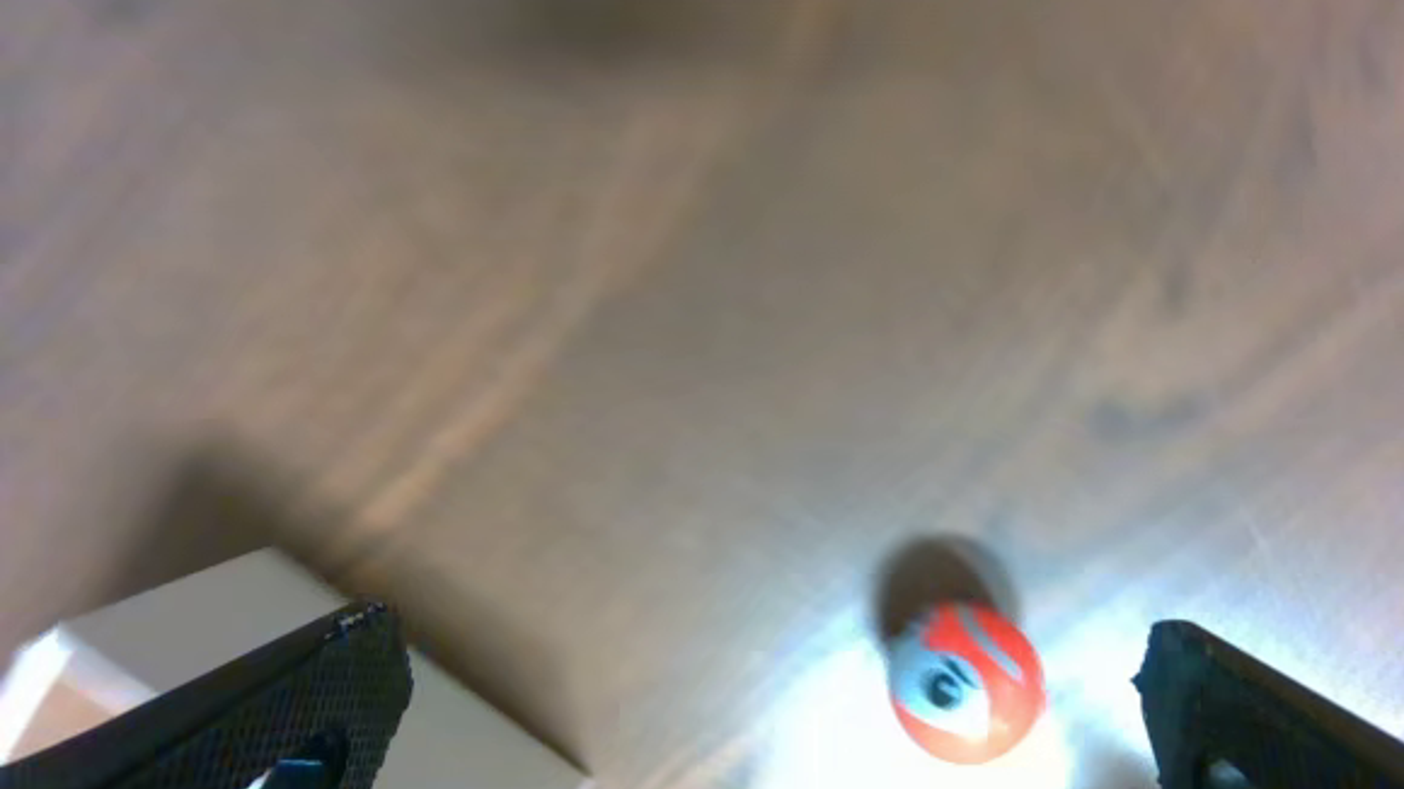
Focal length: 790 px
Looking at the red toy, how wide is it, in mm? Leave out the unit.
54

